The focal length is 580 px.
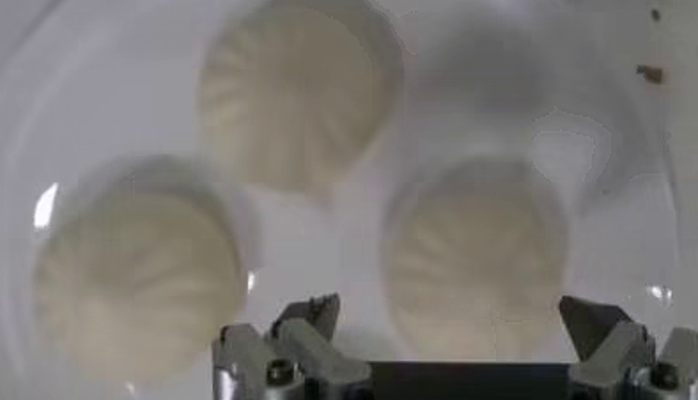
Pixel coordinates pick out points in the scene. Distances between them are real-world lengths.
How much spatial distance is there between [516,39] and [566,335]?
0.474ft

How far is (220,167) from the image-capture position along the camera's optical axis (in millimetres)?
272

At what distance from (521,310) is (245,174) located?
0.14 meters

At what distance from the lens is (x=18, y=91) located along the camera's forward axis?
0.834ft

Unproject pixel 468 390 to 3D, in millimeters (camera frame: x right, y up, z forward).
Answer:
(33, -51, 156)

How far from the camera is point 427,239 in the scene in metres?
0.28

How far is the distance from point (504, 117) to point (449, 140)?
0.093ft

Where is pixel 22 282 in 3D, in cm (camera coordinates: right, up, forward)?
(-13.9, -3.5, 27.0)

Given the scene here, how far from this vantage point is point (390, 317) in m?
0.28

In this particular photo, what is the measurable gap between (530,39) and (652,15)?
0.239ft

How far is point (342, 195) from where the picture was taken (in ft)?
0.90

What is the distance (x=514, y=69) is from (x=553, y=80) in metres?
0.02

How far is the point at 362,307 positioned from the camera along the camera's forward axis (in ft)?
0.91

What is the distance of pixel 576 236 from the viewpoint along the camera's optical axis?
0.27 metres

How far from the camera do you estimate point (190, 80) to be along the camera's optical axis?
0.877 ft

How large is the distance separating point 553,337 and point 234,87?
19.0cm

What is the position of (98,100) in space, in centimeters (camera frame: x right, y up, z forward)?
(-10.6, 4.3, 26.3)

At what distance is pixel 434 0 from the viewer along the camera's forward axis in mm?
254
